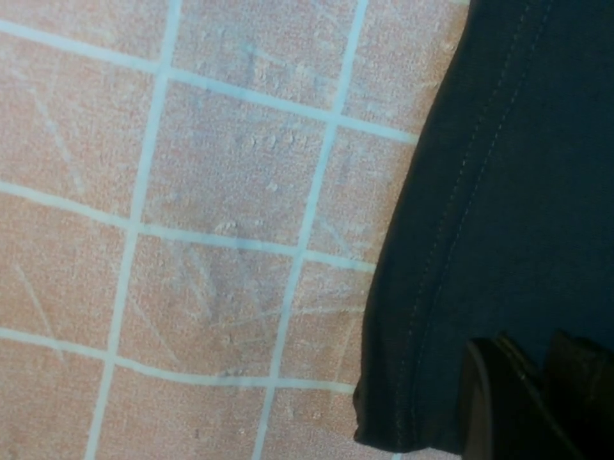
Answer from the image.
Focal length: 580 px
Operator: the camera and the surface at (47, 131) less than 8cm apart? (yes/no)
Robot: No.
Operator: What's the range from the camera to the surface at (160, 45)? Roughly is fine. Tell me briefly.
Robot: The surface at (160, 45) appears at a camera distance of 15cm.
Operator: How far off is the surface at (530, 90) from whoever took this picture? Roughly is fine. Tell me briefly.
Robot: The z-distance from the camera to the surface at (530, 90) is 16cm.
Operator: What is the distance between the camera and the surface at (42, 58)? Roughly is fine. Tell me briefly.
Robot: The range from the camera to the surface at (42, 58) is 14cm.
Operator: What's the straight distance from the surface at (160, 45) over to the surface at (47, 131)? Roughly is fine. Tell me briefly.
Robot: The real-world distance between the surface at (160, 45) and the surface at (47, 131) is approximately 4cm.
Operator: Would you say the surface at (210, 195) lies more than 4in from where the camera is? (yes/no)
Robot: Yes.
